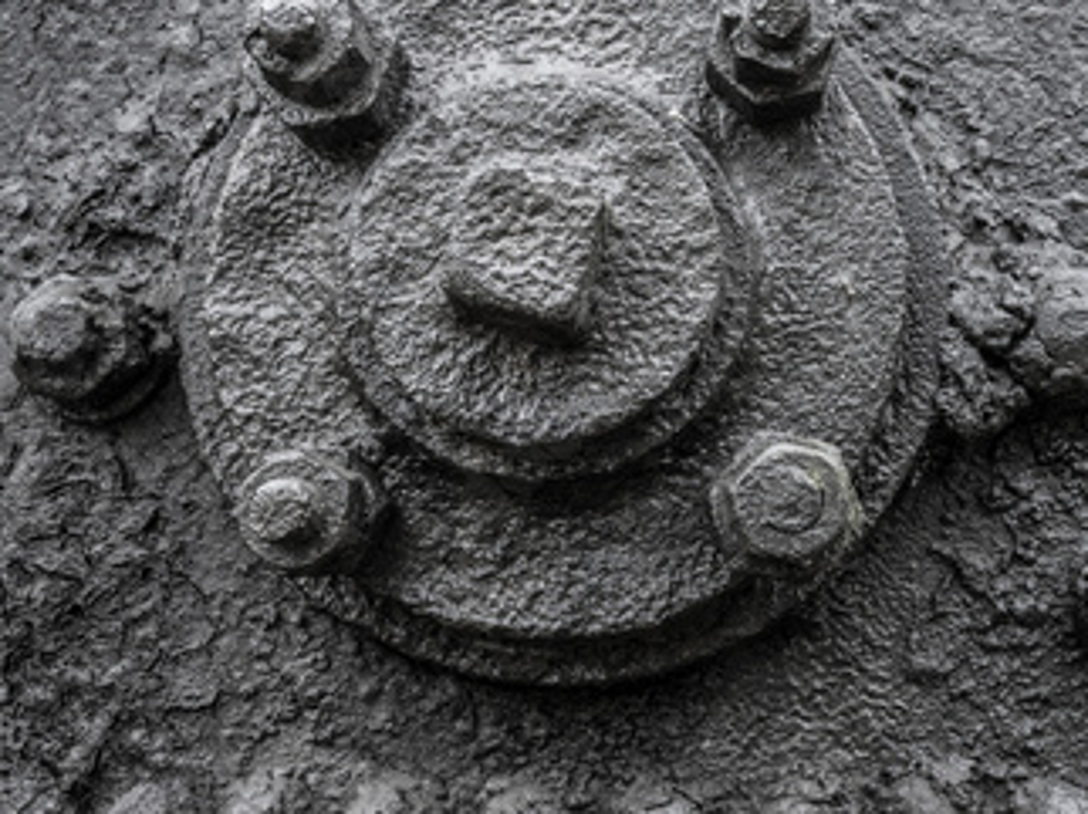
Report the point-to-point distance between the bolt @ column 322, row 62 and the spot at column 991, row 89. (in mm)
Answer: 176
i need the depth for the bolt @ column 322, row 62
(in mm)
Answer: 361
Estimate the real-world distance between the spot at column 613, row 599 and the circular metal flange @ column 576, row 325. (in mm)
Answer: 70
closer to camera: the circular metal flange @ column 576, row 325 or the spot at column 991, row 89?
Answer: circular metal flange @ column 576, row 325
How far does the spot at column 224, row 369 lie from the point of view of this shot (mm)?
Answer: 387
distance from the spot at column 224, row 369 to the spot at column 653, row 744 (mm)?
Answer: 146
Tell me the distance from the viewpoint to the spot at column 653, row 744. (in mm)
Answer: 403
